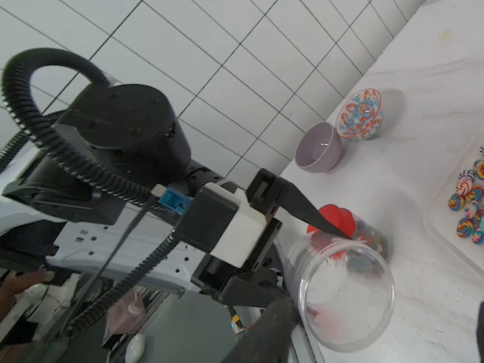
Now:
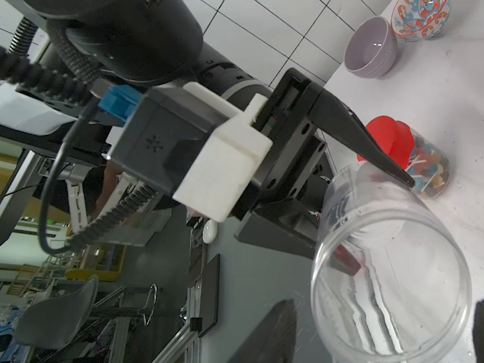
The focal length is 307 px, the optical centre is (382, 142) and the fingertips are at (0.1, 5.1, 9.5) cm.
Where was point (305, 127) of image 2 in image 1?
[273, 208]
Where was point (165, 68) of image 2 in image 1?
[164, 177]
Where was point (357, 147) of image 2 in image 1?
[314, 221]
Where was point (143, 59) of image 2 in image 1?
[150, 172]
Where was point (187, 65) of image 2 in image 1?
[179, 173]
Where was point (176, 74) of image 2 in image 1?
[171, 180]
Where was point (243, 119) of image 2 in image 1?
[245, 203]
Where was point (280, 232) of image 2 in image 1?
[257, 290]
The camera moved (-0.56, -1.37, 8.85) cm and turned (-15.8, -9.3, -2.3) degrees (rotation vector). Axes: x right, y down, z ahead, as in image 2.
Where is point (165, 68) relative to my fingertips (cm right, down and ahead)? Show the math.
Same point in image 1: (164, 177)
Lens distortion: small
Without the rotation = (164, 177) rotated by (15.8, 9.3, 2.3) degrees = (231, 85)
Disparity in x = 231 - 165 = 66 px
Pixels from centre = 231 - 382 = -151 px
Depth = (focal length * move right - pixels from centre * move ahead) / disparity = (307 * (-0.56) - (-151) * 8.85) / 66 = (-171.92 - (-1336.35)) / 66 = 1164.43 / 66 = 17.6 cm
Right of the camera ≈ -12.5 cm
Down from the camera ≈ -4.0 cm
Offset = (right, down, depth) - fingertips = (-12.5, -4.0, 17.6) - (0.1, 5.1, 9.5) = (-12.6, -9.1, 8.1) cm
Would the fingertips close on that exact spot? no
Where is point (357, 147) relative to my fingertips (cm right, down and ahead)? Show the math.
Same point in image 1: (314, 221)
Lens distortion: small, but non-square pixels can throw off triangulation
Depth ≈ 19.4 cm
Right of the camera = (x - centre x) * depth / focal length = (357 - 382) * 19.4 / 307 = -1.6 cm
Down from the camera = (y - centre y) * depth / focal length = (147 - 142) * 19.4 / 307 = 0.3 cm
Offset = (right, down, depth) - fingertips = (-1.6, 0.3, 19.4) - (0.1, 5.1, 9.5) = (-1.7, -4.8, 9.9) cm
Would the fingertips close on that exact spot? no
